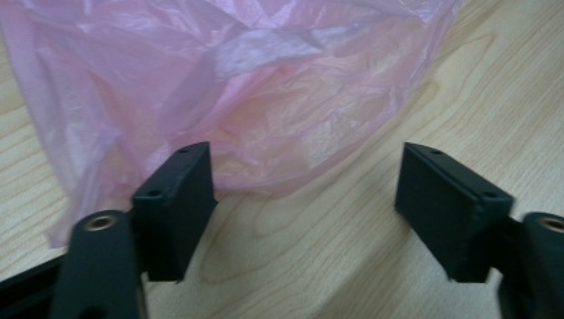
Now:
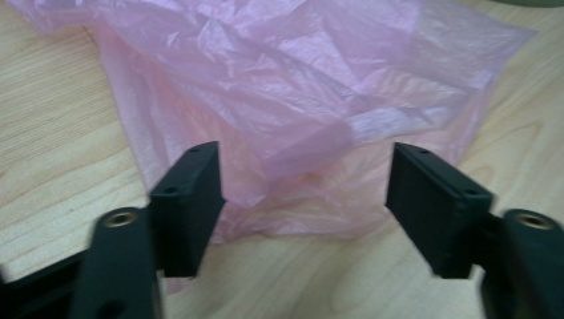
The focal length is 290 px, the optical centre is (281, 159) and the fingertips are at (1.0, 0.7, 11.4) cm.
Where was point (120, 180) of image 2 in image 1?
[28, 131]
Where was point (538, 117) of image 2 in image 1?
[493, 28]
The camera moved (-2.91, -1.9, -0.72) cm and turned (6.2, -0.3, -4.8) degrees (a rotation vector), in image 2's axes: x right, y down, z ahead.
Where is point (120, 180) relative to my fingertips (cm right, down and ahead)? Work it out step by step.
In image 1: (28, 131)
Lens distortion: small
With the camera's turn undone = (28, 131) rotated by (-6.2, 0.3, 4.8) degrees = (35, 142)
Parallax in x = 35 - 120 = -85 px
Pixels from centre = 35 - 281 = -246 px
Depth = (focal length * move right - pixels from centre * move ahead) / parallax = (290 * (-2.91) - (-246) * (-0.72)) / (-85) = (-843.9 - 177.12) / (-85) = -1021.02 / (-85) = 12.0 cm
Right of the camera = (x - centre x) * depth / focal length = (120 - 281) * 12.0 / 290 = -6.7 cm
Down from the camera = (y - centre y) * depth / focal length = (180 - 159) * 12.0 / 290 = 0.9 cm
From the fingertips = (right, down, depth) - fingertips = (-6.7, 0.9, 12.0) - (1.0, 0.7, 11.4) = (-7.7, 0.2, 0.6) cm
Between the fingers? no
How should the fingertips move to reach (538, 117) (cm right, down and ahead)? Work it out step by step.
In image 1: (493, 28)
Lens distortion: small
With the camera's turn undone = (493, 28) rotated by (-6.2, 0.3, 4.8) degrees = (496, 81)
Parallax in x = 496 - 538 = -42 px
Pixels from centre = 496 - 281 = 215 px
Depth = (focal length * move right - pixels from centre * move ahead) / parallax = (290 * (-2.91) - 215 * (-0.72)) / (-42) = (-843.9 - (-154.8)) / (-42) = -689.1 / (-42) = 16.4 cm
Right of the camera ~ 14.7 cm
Down from the camera ~ -2.4 cm
From the fingertips = (right, down, depth) - fingertips = (14.7, -2.4, 16.4) - (1.0, 0.7, 11.4) = (13.7, -3.1, 5.0) cm
Between the fingers? no
